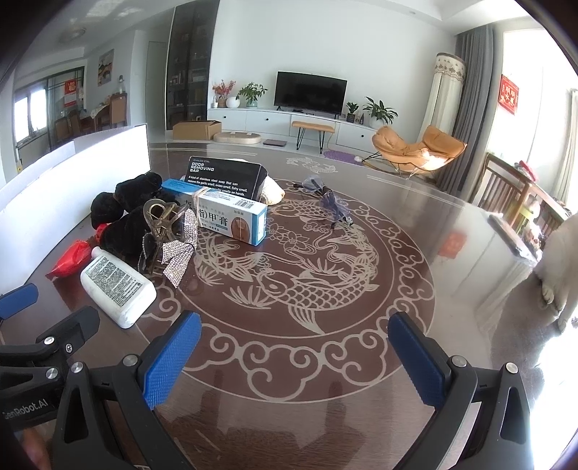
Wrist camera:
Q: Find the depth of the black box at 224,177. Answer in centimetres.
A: 25.0 cm
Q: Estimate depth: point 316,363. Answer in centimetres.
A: 14.3 cm
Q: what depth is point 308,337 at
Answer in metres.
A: 0.159 m
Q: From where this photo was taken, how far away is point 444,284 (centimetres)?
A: 22.1 cm
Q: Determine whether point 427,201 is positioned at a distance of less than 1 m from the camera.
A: yes
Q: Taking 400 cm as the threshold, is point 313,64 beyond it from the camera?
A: no
